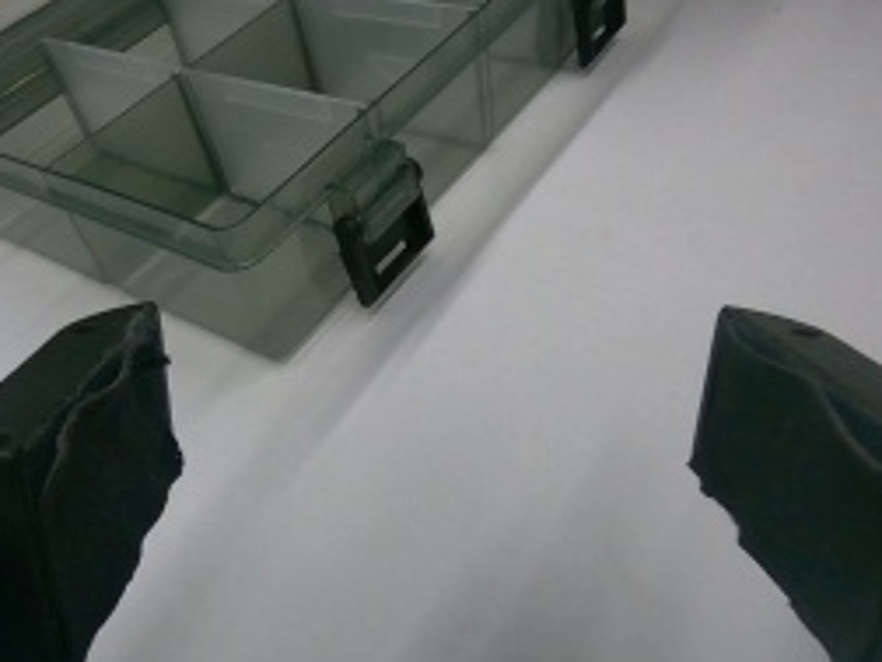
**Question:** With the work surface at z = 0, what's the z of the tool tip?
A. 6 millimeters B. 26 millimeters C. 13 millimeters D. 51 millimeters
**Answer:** D

